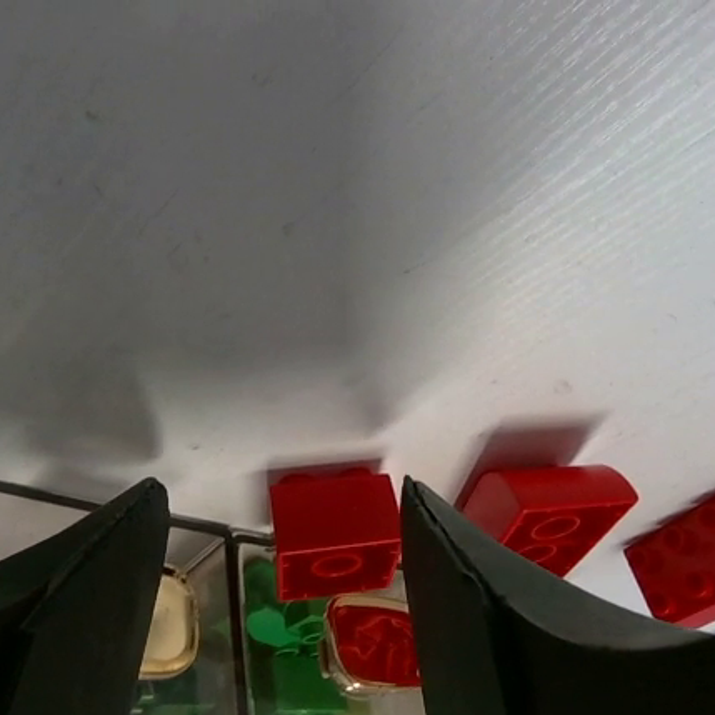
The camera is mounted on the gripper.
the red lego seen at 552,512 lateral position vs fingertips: 7 centimeters right
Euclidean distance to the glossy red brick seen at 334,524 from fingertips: 2 centimeters
